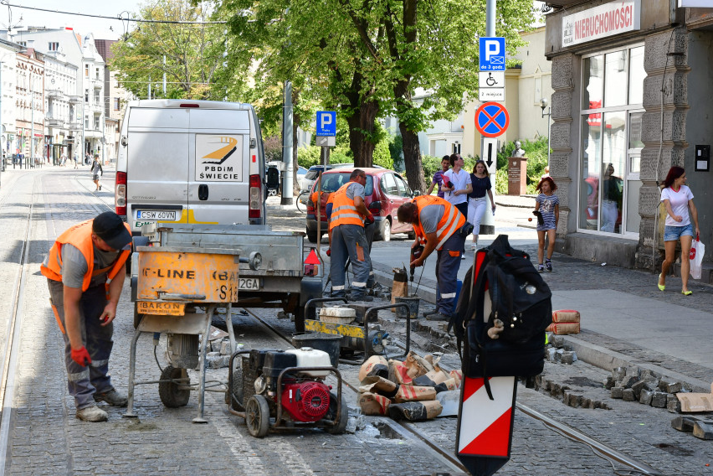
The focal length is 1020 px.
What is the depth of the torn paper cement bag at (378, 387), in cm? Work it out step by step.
Edge pixels: (361, 382), (398, 389)
Physical span ≈ 28.2 cm
Span in pixels = √((398 - 361)² + (389 - 382)²) = 38 px
Distance from the camera = focal length × physical span / span in pixels = 1020 × 28.2 / 38 = 756.9 cm
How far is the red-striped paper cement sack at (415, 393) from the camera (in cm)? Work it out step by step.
Edge pixels: (395, 395), (436, 392)
Physical span ≈ 31.9 cm
Span in pixels = √((436 - 395)² + (395 - 392)²) = 41 px
Distance from the camera = focal length × physical span / span in pixels = 1020 × 31.9 / 41 = 793.6 cm
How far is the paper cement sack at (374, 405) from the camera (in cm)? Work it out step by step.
Edge pixels: (359, 403), (390, 403)
Physical span ≈ 23.6 cm
Span in pixels = 390 - 359 = 31 px
Distance from the camera = focal length × physical span / span in pixels = 1020 × 23.6 / 31 = 776.5 cm
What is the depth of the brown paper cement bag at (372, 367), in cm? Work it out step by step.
Edge pixels: (358, 371), (388, 371)
Physical span ≈ 24.3 cm
Span in pixels = 388 - 358 = 30 px
Distance from the camera = focal length × physical span / span in pixels = 1020 × 24.3 / 30 = 826.2 cm
